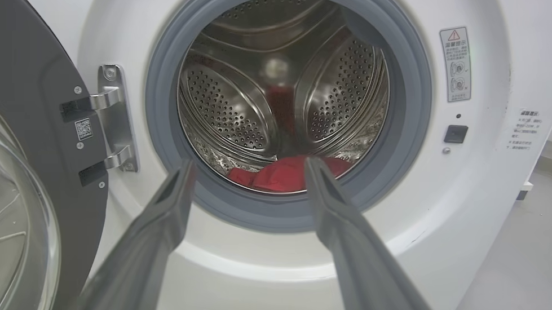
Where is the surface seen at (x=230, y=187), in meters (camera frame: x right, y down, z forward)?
(-0.078, 0.055, 0.465)

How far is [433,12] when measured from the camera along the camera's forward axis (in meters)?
0.286

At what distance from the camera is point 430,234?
391mm

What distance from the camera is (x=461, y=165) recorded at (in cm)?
36.4

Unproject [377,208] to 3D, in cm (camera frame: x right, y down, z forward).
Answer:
(14.1, 7.6, 40.0)

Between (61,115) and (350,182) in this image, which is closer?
(61,115)

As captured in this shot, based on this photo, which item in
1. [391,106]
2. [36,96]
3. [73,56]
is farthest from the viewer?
[391,106]

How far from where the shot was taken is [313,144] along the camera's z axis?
2.596ft

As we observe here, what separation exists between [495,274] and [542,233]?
1.067ft

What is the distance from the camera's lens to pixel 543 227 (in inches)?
37.82

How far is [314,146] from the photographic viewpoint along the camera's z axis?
78.9cm

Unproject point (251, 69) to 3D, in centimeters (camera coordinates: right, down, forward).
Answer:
(-6.2, -21.3, 68.3)

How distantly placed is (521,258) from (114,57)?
3.679 ft

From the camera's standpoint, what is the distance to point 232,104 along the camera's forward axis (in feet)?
2.398

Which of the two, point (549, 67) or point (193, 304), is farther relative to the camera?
point (193, 304)

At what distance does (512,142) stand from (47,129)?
49.5 cm

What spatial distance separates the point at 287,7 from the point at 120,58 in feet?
1.402

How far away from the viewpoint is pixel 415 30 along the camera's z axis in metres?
0.296

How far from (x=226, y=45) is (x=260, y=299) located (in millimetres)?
544

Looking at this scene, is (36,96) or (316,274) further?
(316,274)

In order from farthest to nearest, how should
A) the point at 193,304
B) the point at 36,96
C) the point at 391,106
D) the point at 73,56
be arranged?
the point at 193,304, the point at 391,106, the point at 73,56, the point at 36,96

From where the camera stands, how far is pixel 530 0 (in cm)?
26.4

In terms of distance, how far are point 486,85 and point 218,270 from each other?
429mm
